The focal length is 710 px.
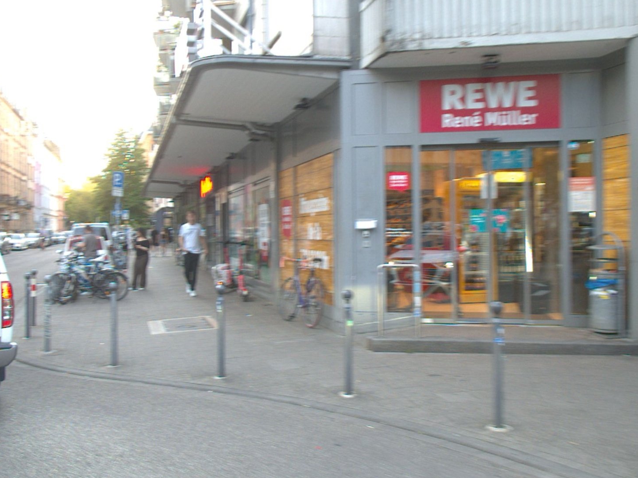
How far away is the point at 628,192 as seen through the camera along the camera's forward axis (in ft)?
28.9

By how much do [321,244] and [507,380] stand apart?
15.1 feet

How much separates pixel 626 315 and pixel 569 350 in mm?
913

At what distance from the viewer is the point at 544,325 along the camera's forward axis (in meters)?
9.08

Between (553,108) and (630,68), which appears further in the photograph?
(553,108)

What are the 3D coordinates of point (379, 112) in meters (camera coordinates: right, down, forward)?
(0.81, -1.63, 9.63)

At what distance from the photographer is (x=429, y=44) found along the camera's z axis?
873 cm

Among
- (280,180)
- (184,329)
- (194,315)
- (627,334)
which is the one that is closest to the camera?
(627,334)

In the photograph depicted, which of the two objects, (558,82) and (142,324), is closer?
(558,82)

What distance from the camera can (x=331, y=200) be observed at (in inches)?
411

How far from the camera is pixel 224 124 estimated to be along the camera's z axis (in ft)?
44.5

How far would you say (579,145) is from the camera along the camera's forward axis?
9323 mm

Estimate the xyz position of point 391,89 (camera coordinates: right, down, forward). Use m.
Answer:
(0.97, -1.92, 9.57)

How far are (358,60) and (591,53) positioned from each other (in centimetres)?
299

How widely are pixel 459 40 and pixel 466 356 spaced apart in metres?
3.61

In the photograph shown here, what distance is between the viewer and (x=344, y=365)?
302 inches

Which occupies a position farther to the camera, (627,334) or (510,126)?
(510,126)

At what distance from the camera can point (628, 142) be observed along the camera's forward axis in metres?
8.79

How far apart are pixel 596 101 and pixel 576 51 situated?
664 mm

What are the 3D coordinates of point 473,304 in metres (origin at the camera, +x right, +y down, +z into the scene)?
(2.55, 1.03, 11.91)

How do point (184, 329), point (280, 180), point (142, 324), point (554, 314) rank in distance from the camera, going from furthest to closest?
point (280, 180), point (142, 324), point (184, 329), point (554, 314)

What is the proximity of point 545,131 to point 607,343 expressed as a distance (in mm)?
2715

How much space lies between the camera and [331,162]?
34.1 ft
